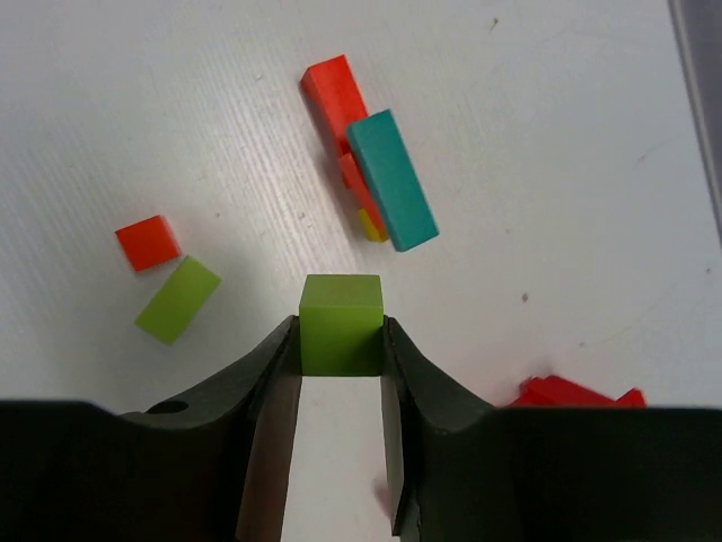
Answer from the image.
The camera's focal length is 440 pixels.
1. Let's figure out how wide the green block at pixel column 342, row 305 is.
2.5cm
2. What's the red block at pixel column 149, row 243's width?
2.6cm
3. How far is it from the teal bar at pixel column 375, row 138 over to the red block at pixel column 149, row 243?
13.7cm
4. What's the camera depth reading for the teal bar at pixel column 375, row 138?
24.0cm
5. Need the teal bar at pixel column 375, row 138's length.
7.4cm
